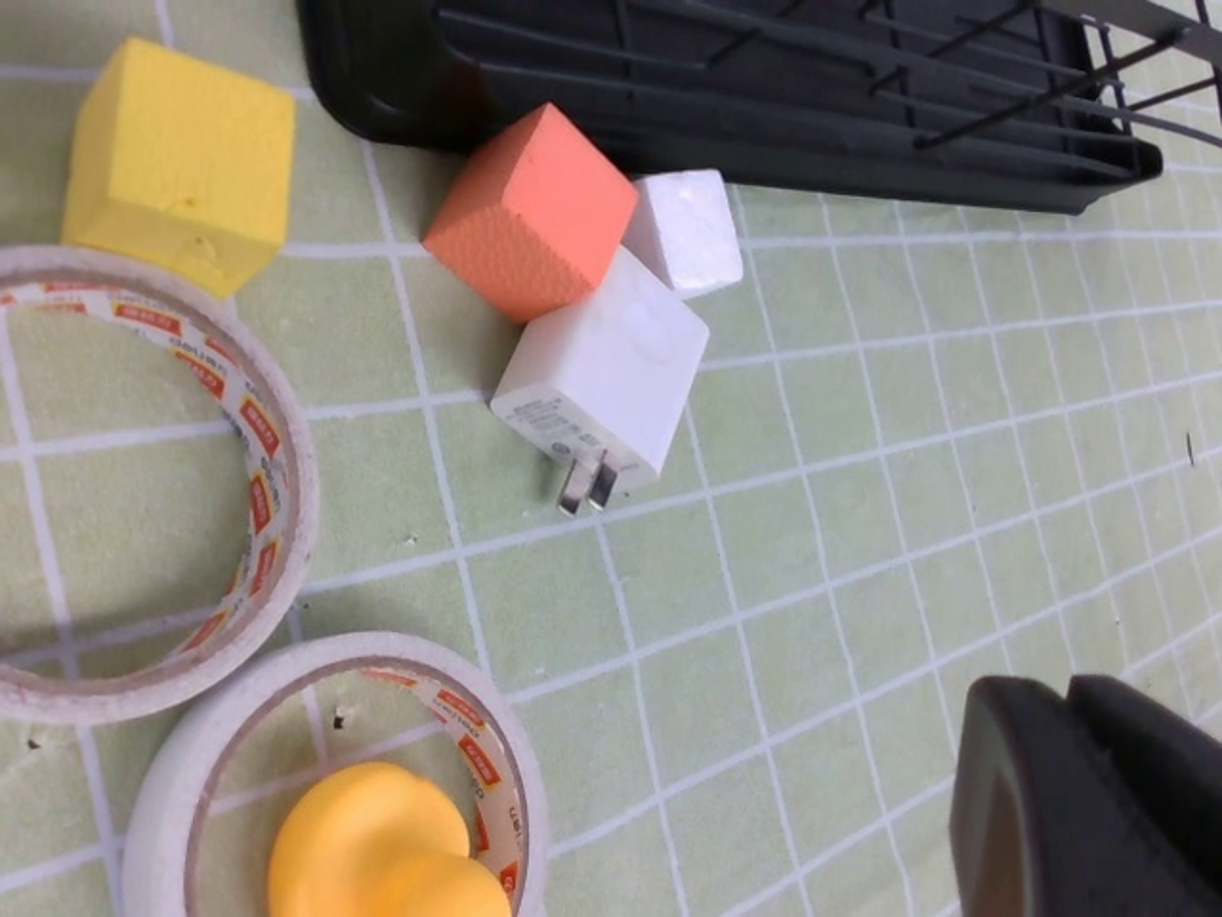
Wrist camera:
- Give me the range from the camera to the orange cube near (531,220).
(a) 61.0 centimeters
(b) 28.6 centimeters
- b
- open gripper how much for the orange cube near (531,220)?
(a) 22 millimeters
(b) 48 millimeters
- b
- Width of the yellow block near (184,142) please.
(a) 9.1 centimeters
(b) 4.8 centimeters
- b
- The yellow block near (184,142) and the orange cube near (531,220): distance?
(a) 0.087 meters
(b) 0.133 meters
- a
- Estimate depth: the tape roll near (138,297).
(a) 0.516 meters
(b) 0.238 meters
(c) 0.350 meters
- b
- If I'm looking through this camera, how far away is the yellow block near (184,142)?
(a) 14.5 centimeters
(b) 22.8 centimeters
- b
